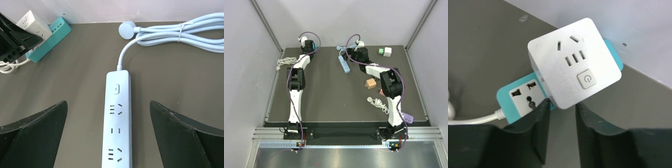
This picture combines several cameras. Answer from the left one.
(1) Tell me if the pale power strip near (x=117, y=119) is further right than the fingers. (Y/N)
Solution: Y
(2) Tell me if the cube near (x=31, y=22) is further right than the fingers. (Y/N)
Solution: N
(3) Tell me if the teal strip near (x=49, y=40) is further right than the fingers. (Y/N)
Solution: N
